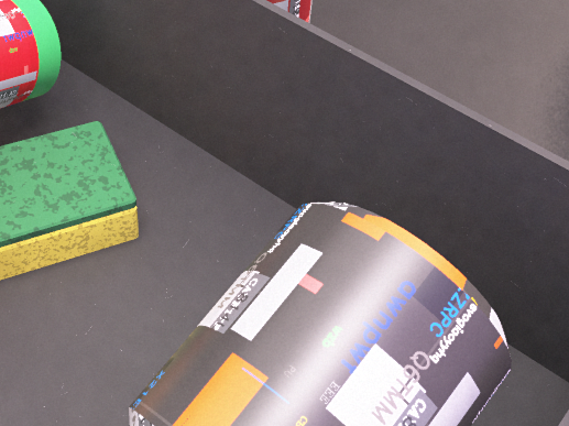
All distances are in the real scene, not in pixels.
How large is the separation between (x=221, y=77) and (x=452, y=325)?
0.749 feet

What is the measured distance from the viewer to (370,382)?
10.40 inches

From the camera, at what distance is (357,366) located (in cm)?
26.4

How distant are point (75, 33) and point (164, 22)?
0.278 ft

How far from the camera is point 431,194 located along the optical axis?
16.39 inches

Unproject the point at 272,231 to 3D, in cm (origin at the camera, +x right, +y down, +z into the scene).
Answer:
(-0.6, 1.0, 47.9)

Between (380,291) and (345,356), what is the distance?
0.86 inches

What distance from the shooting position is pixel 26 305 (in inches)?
17.31

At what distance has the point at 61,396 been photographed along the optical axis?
411 mm

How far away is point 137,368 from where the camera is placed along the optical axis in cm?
42.3

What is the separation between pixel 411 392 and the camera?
10.54 inches

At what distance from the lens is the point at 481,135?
0.376 metres

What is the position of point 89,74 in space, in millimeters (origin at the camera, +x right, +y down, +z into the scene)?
(-115, -82, 542)
